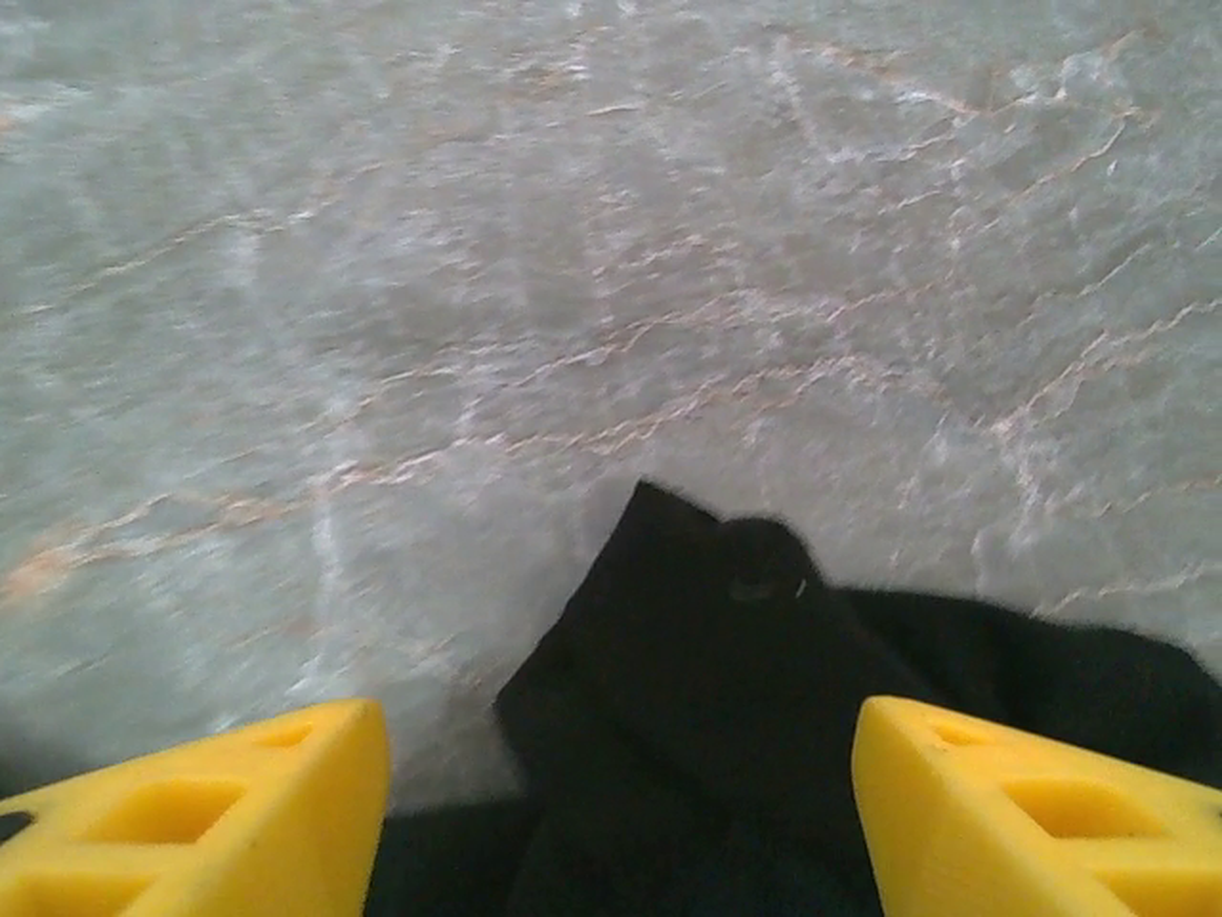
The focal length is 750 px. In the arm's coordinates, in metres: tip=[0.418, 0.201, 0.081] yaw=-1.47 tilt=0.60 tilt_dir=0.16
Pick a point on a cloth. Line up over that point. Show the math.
Cloth: pixel (680, 715)
Spot straight below the gripper: (625, 711)
Gap right in the picture ≈ 0.008 m
Gap up in the picture ≈ 0.000 m
Picture right, in the arm's axes = (cos(yaw), sin(yaw)) = (cos(-1.47), sin(-1.47)) = (0.101, -0.995)
Picture up, in the arm's axes = (-sin(yaw), cos(yaw)) = (0.995, 0.101)
Move = gap right × picture right + gap up × picture up = 0.008 × (0.101, -0.995) + 0.000 × (0.995, 0.101) = (0.001, -0.008) m
New position = tip + move = (0.418, 0.201) + (0.001, -0.008) = (0.419, 0.193) m
Length of the move = √(0.001² + (-0.008)²) = 0.008 m
Lined up before the move (within 0.02 m)? 0.008 < 0.02, so yes
